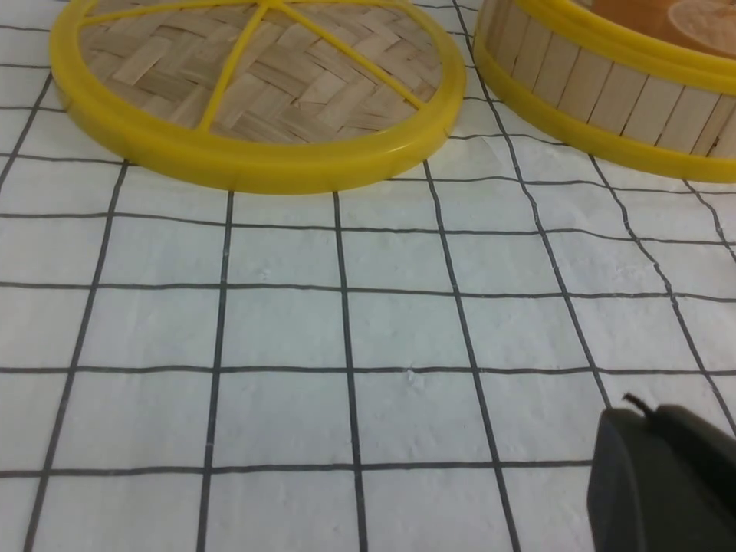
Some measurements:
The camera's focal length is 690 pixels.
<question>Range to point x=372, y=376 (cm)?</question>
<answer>25.1 cm</answer>
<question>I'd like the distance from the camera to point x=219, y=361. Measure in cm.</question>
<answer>24.7 cm</answer>
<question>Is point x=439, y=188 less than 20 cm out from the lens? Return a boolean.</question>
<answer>false</answer>
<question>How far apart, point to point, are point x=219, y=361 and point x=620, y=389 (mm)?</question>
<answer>150 mm</answer>
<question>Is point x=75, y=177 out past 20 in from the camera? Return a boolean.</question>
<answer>false</answer>
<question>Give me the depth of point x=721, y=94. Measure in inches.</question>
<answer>13.3 in</answer>
